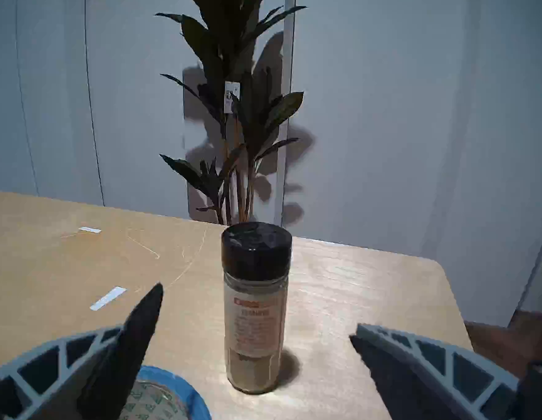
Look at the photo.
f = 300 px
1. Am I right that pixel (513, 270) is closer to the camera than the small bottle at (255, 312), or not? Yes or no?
no
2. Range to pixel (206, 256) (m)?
0.395 m
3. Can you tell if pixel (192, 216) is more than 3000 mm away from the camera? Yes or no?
no
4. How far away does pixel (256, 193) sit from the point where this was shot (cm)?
154.7 cm
